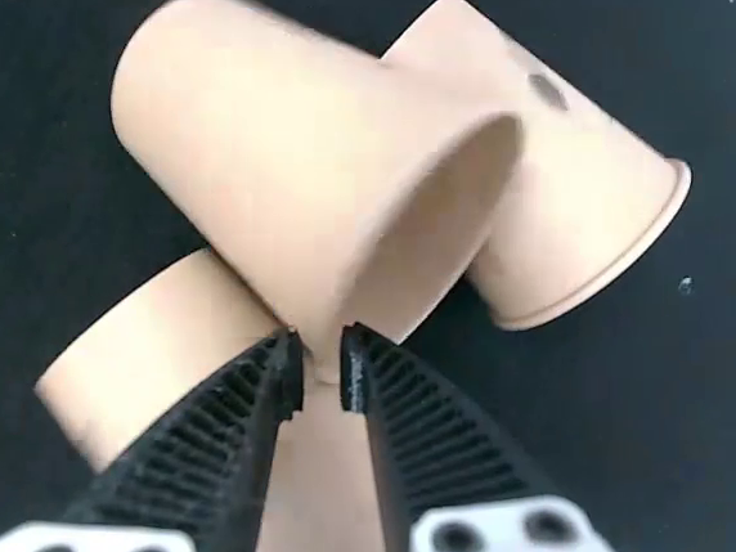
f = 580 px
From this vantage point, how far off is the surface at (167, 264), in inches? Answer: Approx. 7.0 in.
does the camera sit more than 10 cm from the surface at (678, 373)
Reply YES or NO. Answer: YES.
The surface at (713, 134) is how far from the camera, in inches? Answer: Approx. 10.6 in.
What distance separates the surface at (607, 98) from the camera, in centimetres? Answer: Approx. 24.5 cm.
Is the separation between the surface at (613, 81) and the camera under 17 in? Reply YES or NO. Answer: YES.
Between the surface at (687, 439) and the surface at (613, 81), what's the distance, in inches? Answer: Approx. 6.2 in.
